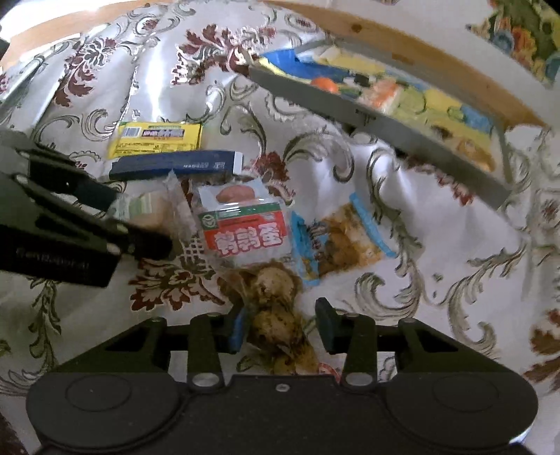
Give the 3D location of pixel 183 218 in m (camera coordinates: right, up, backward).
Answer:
(-0.064, 0.015, -0.159)

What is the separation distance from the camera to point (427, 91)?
1.160ft

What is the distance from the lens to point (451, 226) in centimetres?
20.7

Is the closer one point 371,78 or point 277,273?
point 277,273

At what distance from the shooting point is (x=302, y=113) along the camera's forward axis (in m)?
0.22

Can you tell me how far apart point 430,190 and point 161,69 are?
0.36 metres

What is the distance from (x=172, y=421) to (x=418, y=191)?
23.8cm

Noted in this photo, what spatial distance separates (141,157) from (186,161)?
0.05 metres

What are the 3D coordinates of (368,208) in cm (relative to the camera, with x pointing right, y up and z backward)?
(7.9, 3.0, -23.5)

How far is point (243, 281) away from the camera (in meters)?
0.14

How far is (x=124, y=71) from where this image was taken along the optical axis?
0.902 feet

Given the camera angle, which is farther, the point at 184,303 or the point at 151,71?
the point at 151,71

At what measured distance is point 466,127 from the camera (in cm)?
31.7

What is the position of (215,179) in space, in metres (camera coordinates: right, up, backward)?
(-0.065, 0.059, -0.240)

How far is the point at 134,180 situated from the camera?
22.5 centimetres

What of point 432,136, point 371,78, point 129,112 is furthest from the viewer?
point 371,78

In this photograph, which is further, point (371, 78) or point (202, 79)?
point (371, 78)

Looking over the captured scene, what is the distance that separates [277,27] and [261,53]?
0.08 meters

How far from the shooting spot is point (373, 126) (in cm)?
24.9

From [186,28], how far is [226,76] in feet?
0.54

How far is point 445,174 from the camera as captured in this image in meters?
0.22

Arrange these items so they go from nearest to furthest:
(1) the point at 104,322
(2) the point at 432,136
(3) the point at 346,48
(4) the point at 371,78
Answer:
(1) the point at 104,322, (2) the point at 432,136, (4) the point at 371,78, (3) the point at 346,48

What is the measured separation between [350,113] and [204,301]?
235 mm
